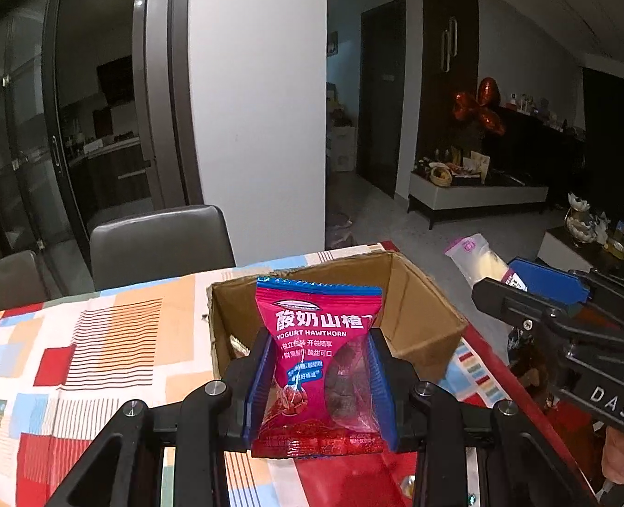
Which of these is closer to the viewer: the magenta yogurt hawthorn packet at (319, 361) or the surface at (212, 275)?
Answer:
The magenta yogurt hawthorn packet at (319, 361)
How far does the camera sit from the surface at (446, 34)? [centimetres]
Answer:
Roughly 160.6 centimetres
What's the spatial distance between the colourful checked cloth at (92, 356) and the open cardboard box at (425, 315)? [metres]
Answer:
Roughly 0.527 metres
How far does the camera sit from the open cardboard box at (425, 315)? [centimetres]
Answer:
Roughly 30.2 centimetres
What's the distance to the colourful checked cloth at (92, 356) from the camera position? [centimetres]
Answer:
Roughly 36.1 centimetres
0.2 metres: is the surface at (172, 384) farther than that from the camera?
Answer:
Yes
